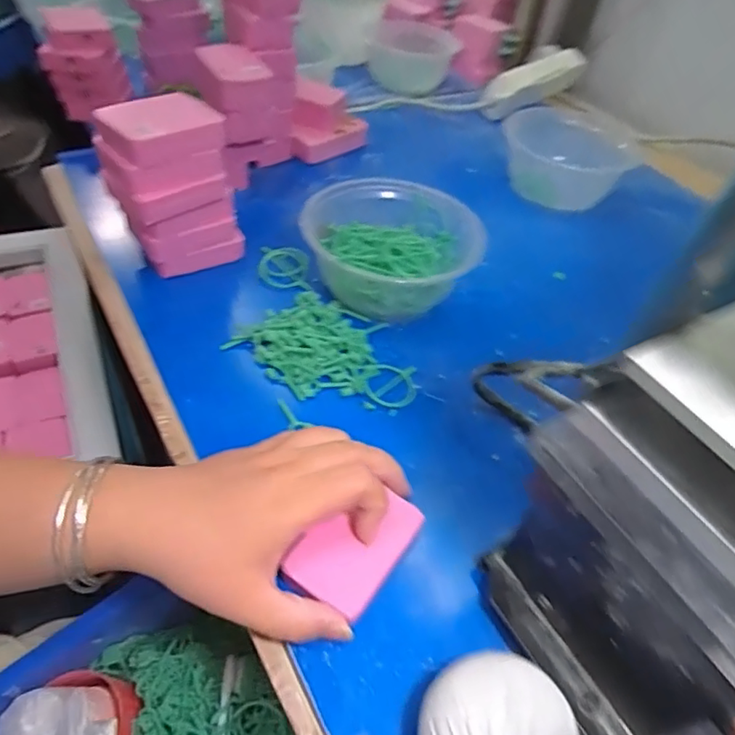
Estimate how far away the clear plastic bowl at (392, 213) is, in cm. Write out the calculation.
Endpoints: (301, 236), (487, 236)
Actual span: about 14.7 cm
Apparent span = 487 - 301 = 186 px
Focal length: about 560 px
Depth = focal length * actual span / apparent span = 560 * 14.7 / 186 = 44.3 cm
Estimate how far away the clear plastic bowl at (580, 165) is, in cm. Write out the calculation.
Endpoints: (507, 160), (641, 160)
Actual span: about 13.9 cm
Apparent span = 641 - 507 = 134 px
Depth = focal length * actual span / apparent span = 560 * 13.9 / 134 = 58.1 cm
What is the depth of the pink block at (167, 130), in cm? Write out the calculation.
Endpoints: (104, 140), (224, 118)
Actual span: about 8.4 cm
Apparent span = sqrt((224 - 104)^2 + (140 - 118)^2) = 122 px
Depth = focal length * actual span / apparent span = 560 * 8.4 / 122 = 38.6 cm
